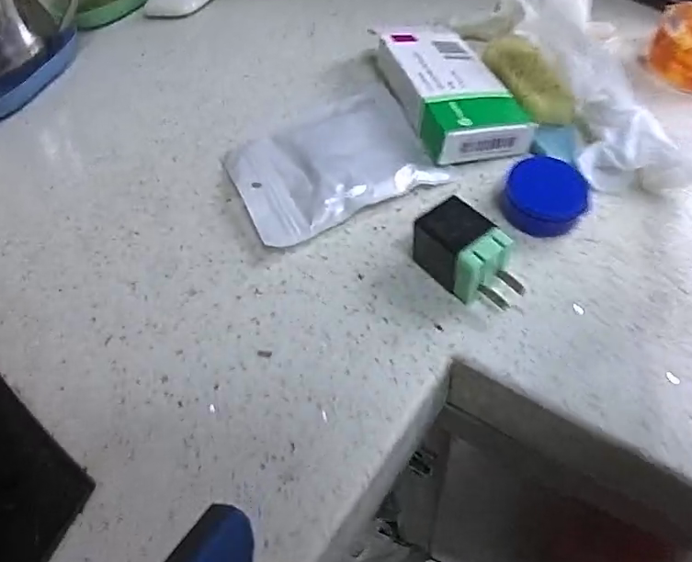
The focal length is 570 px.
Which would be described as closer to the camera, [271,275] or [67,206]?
[271,275]

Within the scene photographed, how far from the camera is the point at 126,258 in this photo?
274 millimetres

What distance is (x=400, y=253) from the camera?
0.853 feet

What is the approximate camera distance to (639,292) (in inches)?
9.37

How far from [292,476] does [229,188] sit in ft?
0.520

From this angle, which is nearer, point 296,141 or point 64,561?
point 64,561

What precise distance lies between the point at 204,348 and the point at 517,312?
5.44 inches

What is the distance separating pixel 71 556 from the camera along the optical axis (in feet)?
0.615

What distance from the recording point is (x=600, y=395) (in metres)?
0.210

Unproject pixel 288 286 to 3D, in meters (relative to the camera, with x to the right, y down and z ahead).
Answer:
(-0.026, 0.002, 0.254)

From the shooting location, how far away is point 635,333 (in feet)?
0.739

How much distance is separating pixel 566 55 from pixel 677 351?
19.6cm

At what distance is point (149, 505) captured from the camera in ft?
0.655

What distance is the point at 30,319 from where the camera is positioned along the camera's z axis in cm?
25.7

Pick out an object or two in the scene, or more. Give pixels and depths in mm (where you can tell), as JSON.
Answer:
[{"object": "clear pouch", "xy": [323, 168]}, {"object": "black-and-green plug", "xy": [466, 258], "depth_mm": 225}, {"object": "blue lid", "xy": [546, 192], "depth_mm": 259}, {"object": "green-and-white box", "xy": [455, 95], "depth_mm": 291}]

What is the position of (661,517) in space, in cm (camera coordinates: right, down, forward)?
(14.4, 11.1, 21.5)

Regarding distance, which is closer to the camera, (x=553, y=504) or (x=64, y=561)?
(x=64, y=561)
